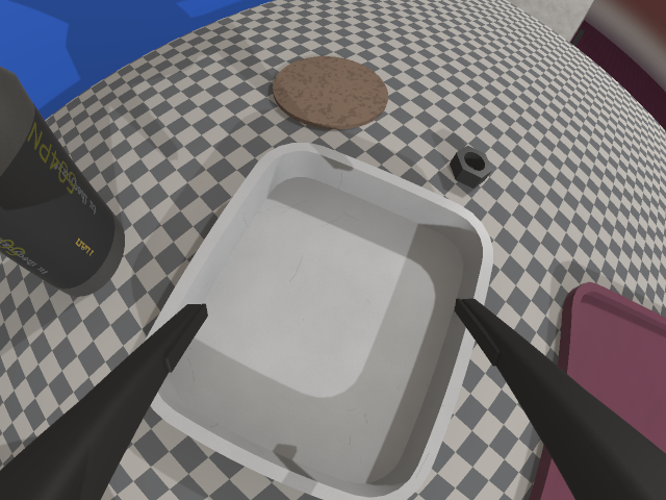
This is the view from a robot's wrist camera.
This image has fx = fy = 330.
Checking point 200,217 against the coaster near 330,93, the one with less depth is point 200,217.
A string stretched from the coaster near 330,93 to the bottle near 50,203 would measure 208 mm.
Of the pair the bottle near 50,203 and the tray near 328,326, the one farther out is the tray.
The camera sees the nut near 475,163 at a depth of 227 mm.
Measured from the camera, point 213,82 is 245 mm away.
